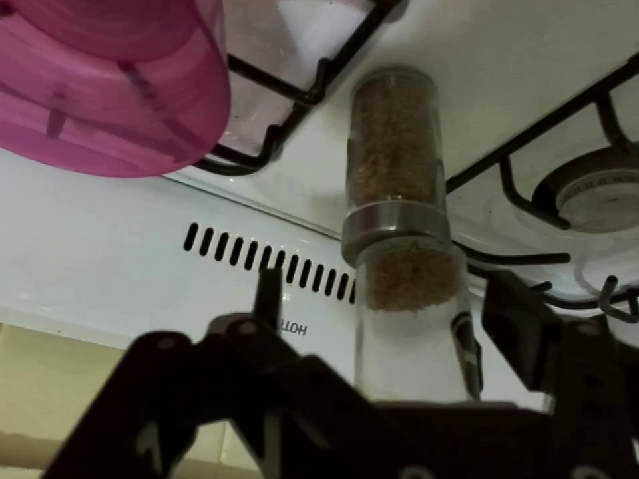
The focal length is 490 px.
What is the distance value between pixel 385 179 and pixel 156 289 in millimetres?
171

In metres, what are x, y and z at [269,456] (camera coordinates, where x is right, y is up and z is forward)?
(-0.011, -0.046, 0.104)

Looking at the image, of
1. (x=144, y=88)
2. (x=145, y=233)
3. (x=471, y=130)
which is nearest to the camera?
(x=144, y=88)

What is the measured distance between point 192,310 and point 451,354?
18.9 centimetres

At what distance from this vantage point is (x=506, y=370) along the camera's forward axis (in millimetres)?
444

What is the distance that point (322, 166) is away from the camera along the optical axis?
301 millimetres

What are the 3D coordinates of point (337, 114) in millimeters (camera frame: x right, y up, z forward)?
(9, 67, 262)

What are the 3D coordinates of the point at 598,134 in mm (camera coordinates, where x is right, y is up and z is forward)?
(156, 59, 285)

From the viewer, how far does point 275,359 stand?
0.10 m

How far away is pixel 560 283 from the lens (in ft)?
1.38

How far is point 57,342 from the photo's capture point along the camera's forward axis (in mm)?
313

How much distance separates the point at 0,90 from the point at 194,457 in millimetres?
258

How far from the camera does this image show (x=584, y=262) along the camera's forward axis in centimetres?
39.2

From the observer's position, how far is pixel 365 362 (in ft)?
0.57

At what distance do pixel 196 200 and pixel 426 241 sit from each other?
0.18 meters

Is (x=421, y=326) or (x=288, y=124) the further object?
(x=288, y=124)

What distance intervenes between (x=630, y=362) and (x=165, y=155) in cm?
16.4

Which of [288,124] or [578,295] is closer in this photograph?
[288,124]

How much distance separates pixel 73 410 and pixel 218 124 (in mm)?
238

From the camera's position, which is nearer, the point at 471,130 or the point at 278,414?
the point at 278,414

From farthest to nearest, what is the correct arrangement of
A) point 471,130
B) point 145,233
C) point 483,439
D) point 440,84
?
1. point 145,233
2. point 471,130
3. point 440,84
4. point 483,439

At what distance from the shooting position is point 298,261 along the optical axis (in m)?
0.35

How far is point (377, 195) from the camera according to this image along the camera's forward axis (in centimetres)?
19.8
